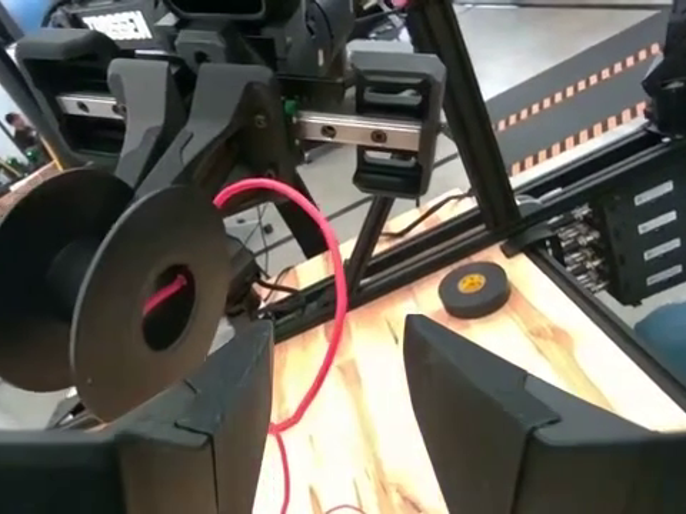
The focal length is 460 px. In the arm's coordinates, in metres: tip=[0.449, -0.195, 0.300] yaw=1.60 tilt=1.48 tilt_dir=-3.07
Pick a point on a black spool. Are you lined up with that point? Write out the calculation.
Black spool: at (113, 306)
Where the gripper would land if lowered straight down: below the image
Offset right in the image: about -0.046 m
Offset up in the image: about 0.004 m
Image right, in the arm's axes = (cos(yaw), sin(yaw)) = (cos(1.60), sin(1.60)) = (-0.029, 1.000)
Image up, in the arm's axes = (-sin(yaw), cos(yaw)) = (-1.000, -0.029)
Move = offset right * image right + offset up * image up = -0.046 * (-0.029, 1.000) + 0.004 * (-1.000, -0.029) = (-0.003, -0.046) m
New position = tip + move = (0.449, -0.195) + (-0.003, -0.046) = (0.446, -0.241) m
Length of the move = sqrt((-0.003)^2 + (-0.046)^2) = 0.046 m
Lined up (within 0.02 m)? 0.046 >= 0.02, so no
